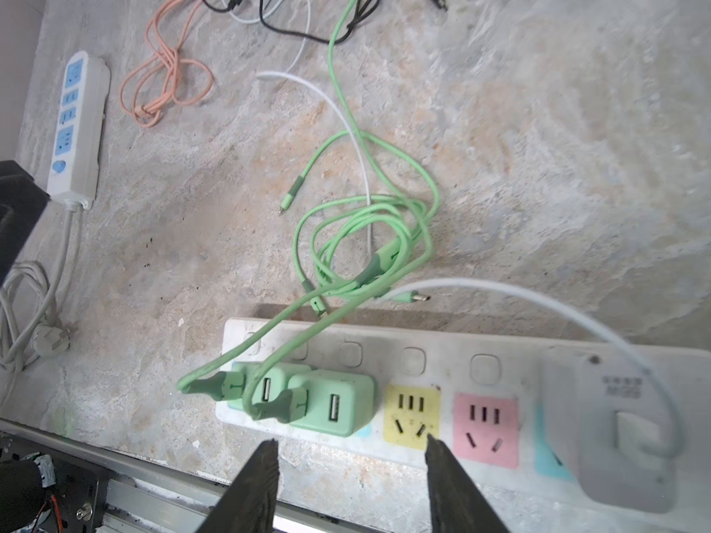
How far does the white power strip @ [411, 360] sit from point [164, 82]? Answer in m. roughly 0.431 m
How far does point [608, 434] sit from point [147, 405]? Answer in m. roughly 0.369 m
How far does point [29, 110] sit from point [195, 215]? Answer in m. roughly 0.451 m
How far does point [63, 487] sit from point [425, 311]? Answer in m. roughly 0.418 m
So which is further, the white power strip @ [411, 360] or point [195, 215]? I think point [195, 215].
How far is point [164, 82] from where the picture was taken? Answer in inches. Maybe 15.1 in.
